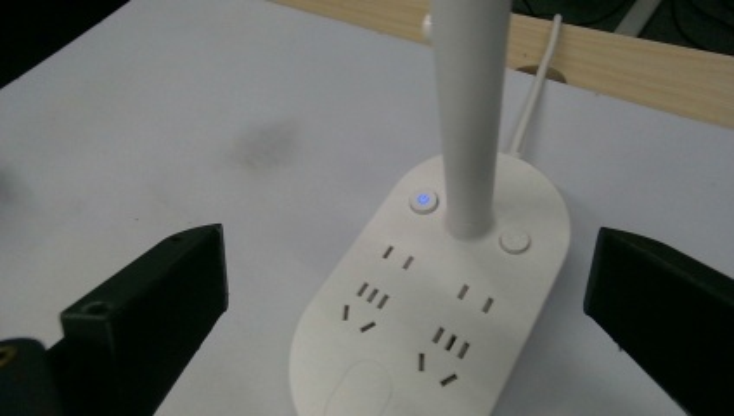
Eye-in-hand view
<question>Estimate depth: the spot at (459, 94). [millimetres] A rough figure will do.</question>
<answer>118 millimetres.</answer>
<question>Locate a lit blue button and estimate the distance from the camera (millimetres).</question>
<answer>(423, 201), 210 millimetres</answer>
